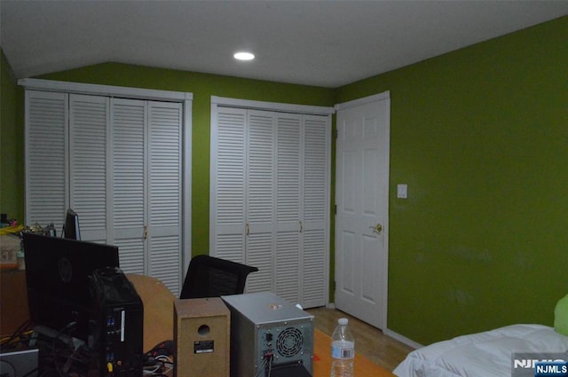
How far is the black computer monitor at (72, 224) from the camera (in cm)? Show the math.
Edges: (71, 208), (71, 239)
Real size ≈ 16.4 cm
Size in the image = 239 - 208 = 31 px
Focal length ≈ 420 px
Depth = focal length · real size / size in the image = 420 · 16.4 / 31 = 222.2 cm
